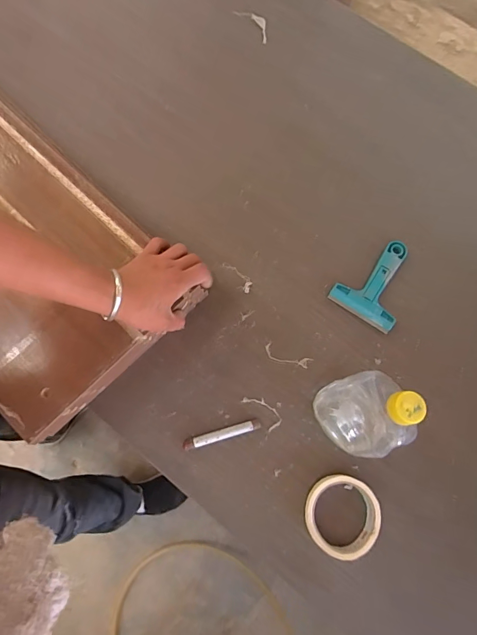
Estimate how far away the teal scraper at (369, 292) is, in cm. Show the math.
Endpoints: (402, 243), (356, 316)
True span ≈ 13.3 cm
Span in the image = √((402 − 356)² + (316 − 243)²) = 86 px
Focal length ≈ 390 px
Distance from the camera = focal length × true span / span in the image = 390 × 13.3 / 86 = 60.3 cm
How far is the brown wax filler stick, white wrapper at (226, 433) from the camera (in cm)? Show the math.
Endpoints: (183, 446), (260, 423)
True span ≈ 10.8 cm
Span in the image = √((260 − 183)² + (446 − 423)²) = 80 px
Distance from the camera = focal length × true span / span in the image = 390 × 10.8 / 80 = 52.6 cm
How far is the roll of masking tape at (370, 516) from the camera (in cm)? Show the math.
Endpoints: (342, 474), (342, 561)
True span ≈ 11.1 cm
Span in the image = 561 − 474 = 87 px
Distance from the camera = focal length × true span / span in the image = 390 × 11.1 / 87 = 49.8 cm
